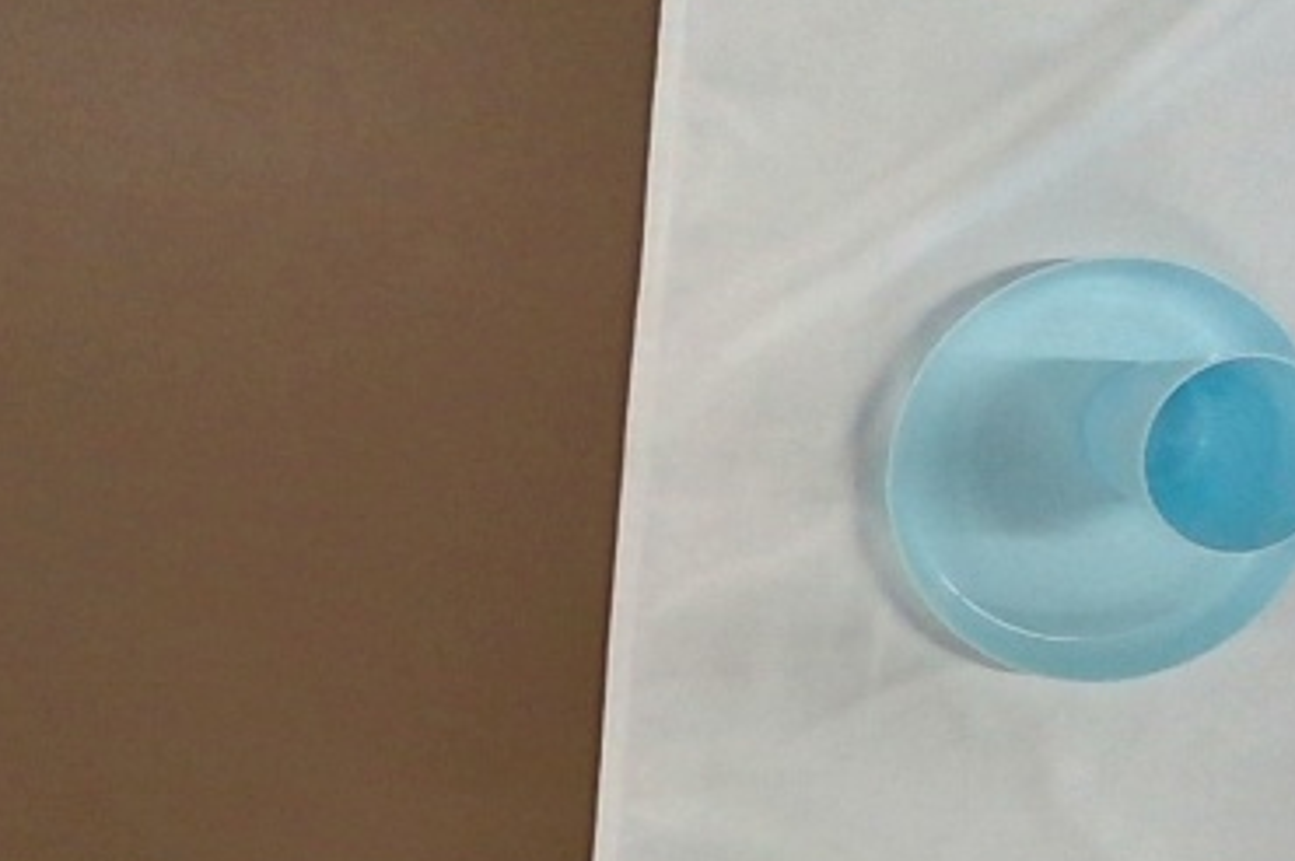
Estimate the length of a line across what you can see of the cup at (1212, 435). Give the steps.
True size ≈ 7.3 cm
Edges: (1212, 362), (1212, 547)
Apparent size = 547 - 362 = 185 px
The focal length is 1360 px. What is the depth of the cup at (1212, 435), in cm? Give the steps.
Depth = focal length · true size / apparent size = 1360 · 7.3 / 185 = 53.7 cm
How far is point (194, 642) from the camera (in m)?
0.631
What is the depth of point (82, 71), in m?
0.589
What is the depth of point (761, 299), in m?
0.587
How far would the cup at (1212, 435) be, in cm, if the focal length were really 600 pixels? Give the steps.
Depth = focal length · true size / apparent size = 600 · 7.3 / 185 = 23.7 cm
